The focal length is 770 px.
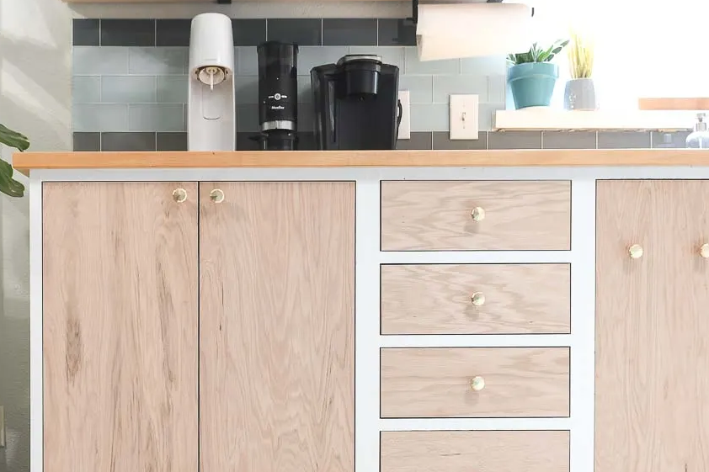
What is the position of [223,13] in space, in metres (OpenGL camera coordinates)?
(-0.38, 0.65, -2.26)

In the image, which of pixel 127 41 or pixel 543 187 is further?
pixel 127 41

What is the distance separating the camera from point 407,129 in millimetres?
2273

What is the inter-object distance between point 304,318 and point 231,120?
65 cm

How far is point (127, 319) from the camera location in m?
1.70

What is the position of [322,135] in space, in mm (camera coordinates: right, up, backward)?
(-85, 269, -2072)

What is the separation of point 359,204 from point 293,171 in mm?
166

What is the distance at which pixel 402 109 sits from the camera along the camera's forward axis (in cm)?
227

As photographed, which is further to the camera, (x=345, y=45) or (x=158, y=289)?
(x=345, y=45)

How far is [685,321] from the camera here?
1.79 meters

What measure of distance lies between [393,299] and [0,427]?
4.15ft

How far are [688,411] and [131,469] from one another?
4.12 feet

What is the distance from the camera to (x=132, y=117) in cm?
222

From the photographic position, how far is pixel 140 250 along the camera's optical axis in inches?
67.2

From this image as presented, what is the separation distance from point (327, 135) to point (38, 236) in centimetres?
77

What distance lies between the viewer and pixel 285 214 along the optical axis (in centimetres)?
174

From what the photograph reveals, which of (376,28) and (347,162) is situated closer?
(347,162)

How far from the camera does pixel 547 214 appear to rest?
5.81ft

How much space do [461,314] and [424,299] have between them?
0.09 m

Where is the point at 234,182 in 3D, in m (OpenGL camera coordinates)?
(-0.27, 0.12, -1.73)

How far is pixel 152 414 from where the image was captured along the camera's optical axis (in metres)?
1.69
